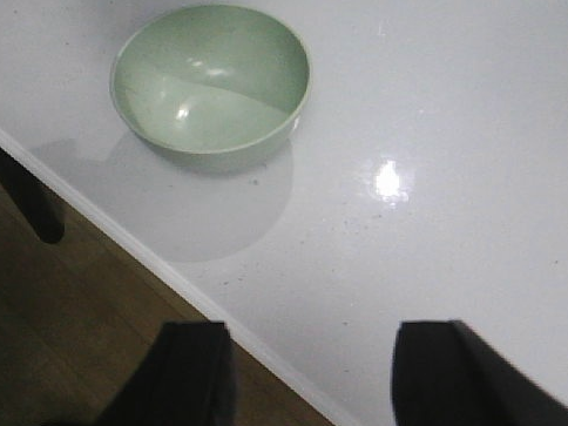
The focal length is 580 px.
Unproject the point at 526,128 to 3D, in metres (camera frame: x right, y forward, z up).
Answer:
(0.184, 0.435, 0.064)

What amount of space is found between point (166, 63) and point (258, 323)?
202mm

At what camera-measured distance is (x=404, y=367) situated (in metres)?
0.099

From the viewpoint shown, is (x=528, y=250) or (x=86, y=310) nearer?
(x=528, y=250)

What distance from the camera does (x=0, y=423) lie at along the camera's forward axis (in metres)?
1.077

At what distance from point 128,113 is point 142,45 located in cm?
5.6

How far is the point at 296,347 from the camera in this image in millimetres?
354

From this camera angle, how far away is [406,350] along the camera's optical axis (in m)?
0.100

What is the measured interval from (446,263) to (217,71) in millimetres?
220

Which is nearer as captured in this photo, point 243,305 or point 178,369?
point 178,369

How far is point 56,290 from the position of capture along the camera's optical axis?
120.0 cm

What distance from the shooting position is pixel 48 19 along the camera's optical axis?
0.494 metres

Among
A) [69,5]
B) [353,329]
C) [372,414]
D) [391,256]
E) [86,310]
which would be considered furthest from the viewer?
[86,310]

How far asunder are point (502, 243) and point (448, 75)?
0.496 ft

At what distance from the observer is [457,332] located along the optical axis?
102mm

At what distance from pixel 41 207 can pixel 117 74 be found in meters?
0.815

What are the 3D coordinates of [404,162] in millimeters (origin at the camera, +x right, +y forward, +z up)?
(88, 419, 37)

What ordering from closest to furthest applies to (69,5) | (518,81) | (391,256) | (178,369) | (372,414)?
(178,369) < (372,414) < (391,256) < (518,81) < (69,5)

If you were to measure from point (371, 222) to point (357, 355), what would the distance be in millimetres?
93

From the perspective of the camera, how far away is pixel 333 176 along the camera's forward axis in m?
0.414

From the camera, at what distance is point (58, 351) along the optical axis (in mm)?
1139

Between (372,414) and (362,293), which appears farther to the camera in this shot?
(362,293)

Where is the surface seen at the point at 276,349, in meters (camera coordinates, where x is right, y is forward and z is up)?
(-0.005, 0.353, -0.083)
